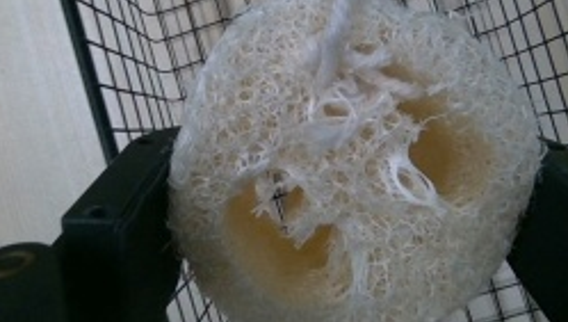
How much distance separates the camera from the spot at x=475, y=309? Round it.
Answer: 0.21 metres
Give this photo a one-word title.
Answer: Loofah
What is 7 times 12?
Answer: It's 84
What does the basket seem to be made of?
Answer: It seems to be made of thin dark wire, probably metal, in a grid pattern.
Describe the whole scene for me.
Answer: A pale, round loofah with a white cord at the top is seen up close between the dark jaws of a gripper. Behind it is a black wire mesh basket, and a light-coloured surface shows at the left.
Is the pale round loofah slice located at x=354, y=176 nearer the camera than the spot at x=500, y=5 is?
Answer: yes
